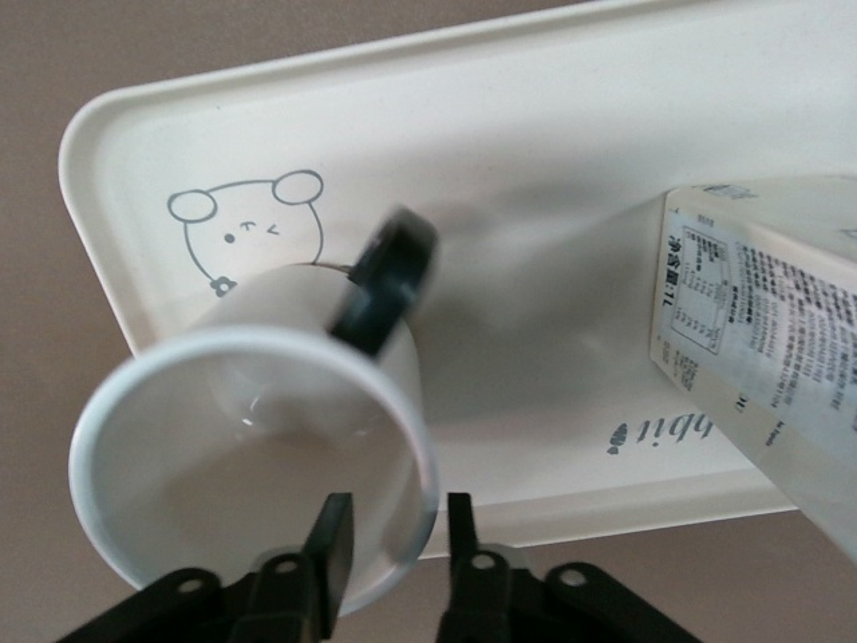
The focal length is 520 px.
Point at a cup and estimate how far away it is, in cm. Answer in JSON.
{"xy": [212, 445], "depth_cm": 19.0}
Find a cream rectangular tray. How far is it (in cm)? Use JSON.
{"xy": [537, 133], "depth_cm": 18.6}
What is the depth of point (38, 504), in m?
0.253
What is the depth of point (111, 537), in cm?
14.1
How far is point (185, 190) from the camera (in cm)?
19.3
